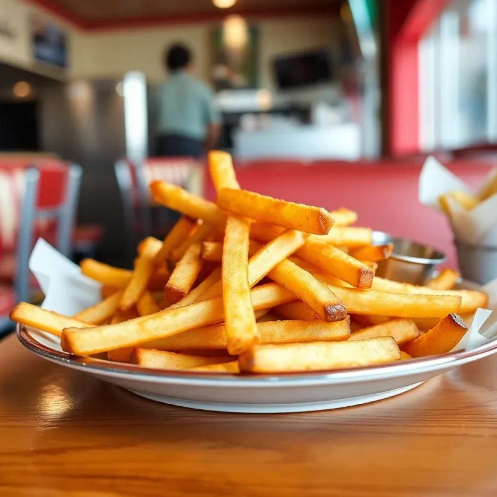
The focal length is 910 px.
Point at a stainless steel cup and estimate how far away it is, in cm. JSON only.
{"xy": [407, 260], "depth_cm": 50.7}
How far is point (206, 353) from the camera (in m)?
0.468
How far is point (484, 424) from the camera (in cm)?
45.8
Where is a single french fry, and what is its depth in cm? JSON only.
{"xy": [162, 323], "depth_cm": 45.6}
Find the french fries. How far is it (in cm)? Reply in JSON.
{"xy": [250, 311], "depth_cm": 45.2}
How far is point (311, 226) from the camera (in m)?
0.466
